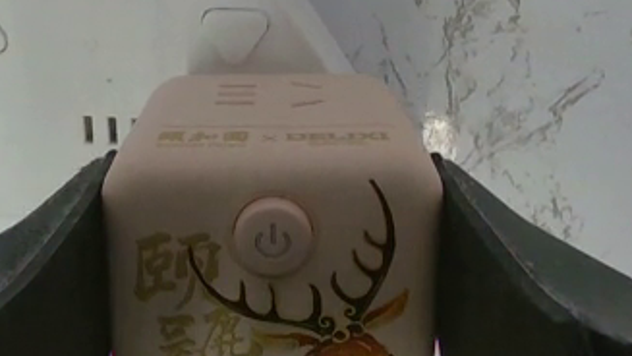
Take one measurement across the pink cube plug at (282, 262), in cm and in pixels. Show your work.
Actual span ≈ 5.2 cm
Edges: (109, 262), (433, 262)
Apparent span = 433 - 109 = 324 px
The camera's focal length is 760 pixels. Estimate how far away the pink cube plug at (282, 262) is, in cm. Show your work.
Distance = focal length × actual span / apparent span = 760 × 5.2 / 324 = 12.2 cm
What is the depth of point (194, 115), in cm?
14.0
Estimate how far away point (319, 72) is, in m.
0.186
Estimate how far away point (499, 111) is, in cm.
22.2
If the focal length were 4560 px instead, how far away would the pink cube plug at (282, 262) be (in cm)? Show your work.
Distance = focal length × actual span / apparent span = 4560 × 5.2 / 324 = 73.2 cm
